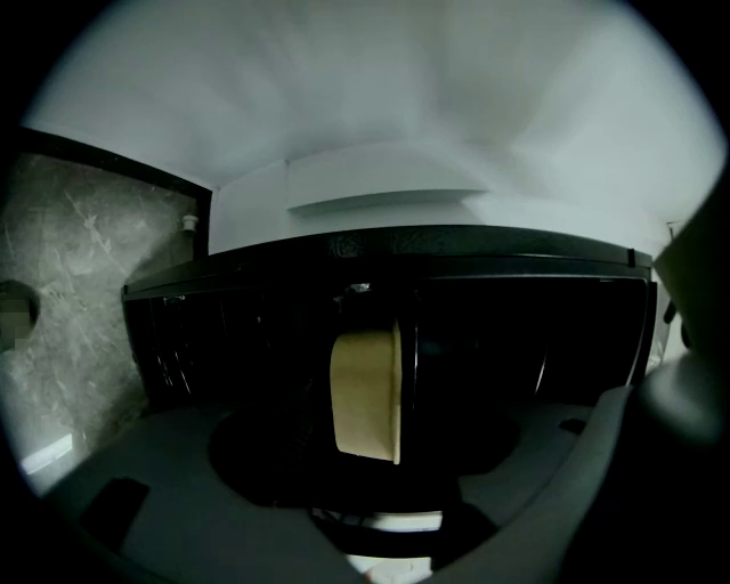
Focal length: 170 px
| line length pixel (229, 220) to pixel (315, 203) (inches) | 11.2 |
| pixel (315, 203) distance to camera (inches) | 15.6 |
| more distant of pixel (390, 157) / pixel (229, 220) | pixel (229, 220) |
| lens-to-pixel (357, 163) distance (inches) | 14.5 |
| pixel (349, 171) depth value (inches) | 14.6 |
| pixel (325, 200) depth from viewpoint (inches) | 15.2 |
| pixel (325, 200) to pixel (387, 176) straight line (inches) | 6.3 |
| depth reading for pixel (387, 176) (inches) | 14.3 |
